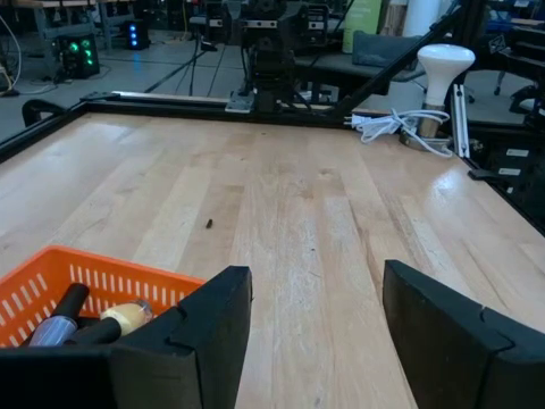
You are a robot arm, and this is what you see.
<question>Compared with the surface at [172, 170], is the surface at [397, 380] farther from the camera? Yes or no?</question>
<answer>No</answer>
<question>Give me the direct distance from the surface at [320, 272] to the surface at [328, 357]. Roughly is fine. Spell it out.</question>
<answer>Four inches</answer>
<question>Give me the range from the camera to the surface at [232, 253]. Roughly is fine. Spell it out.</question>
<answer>Fifteen inches</answer>
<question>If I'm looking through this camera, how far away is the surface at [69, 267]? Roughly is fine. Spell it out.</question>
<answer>Eleven inches</answer>
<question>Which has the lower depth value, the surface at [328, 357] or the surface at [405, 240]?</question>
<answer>The surface at [328, 357]</answer>
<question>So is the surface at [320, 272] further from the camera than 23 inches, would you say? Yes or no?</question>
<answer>No</answer>
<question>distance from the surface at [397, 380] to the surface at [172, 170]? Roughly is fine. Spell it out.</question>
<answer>Sixteen inches</answer>
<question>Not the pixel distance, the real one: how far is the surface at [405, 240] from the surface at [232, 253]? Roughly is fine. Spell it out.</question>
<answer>Eight inches</answer>
